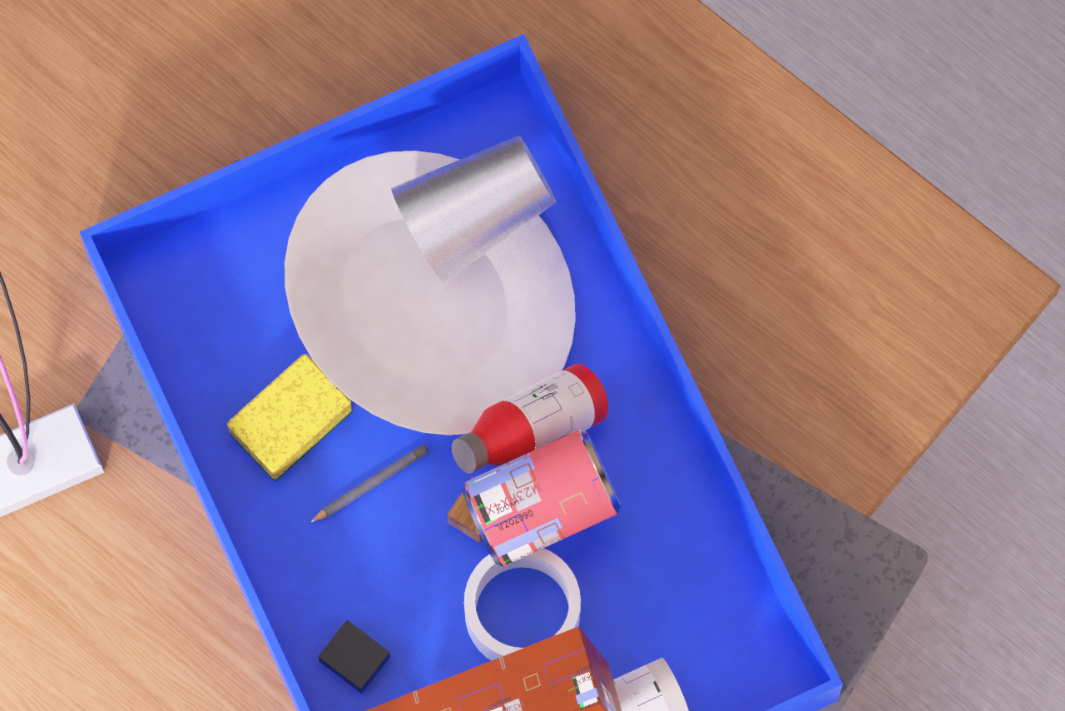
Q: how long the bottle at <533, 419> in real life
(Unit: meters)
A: 0.14
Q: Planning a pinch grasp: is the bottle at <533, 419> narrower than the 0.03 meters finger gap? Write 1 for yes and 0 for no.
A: 0
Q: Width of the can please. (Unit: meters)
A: 0.07
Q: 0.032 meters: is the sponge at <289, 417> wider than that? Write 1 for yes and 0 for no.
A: 1
